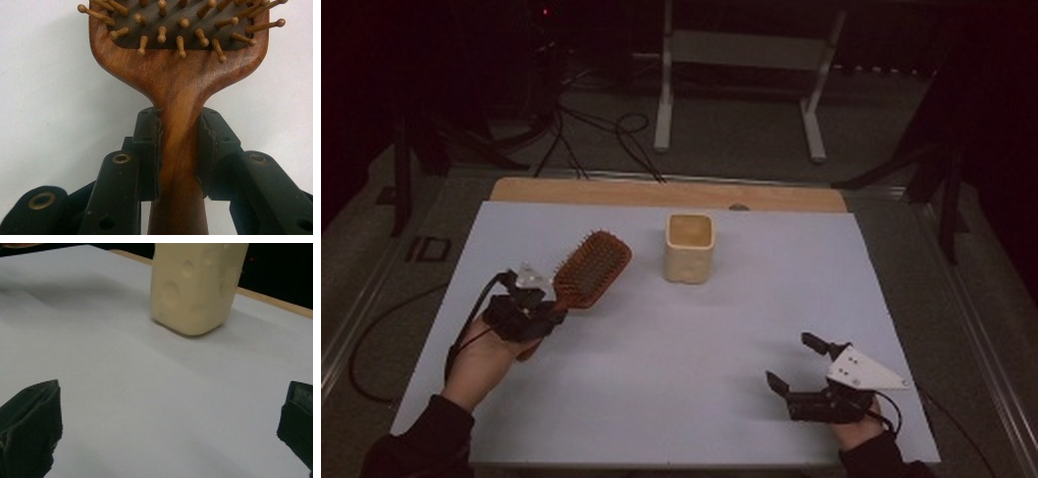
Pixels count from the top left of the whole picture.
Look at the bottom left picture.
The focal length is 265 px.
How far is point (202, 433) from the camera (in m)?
0.201
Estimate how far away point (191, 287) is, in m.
0.275
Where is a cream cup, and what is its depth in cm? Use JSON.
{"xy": [198, 281], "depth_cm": 26.9}
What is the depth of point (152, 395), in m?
0.233
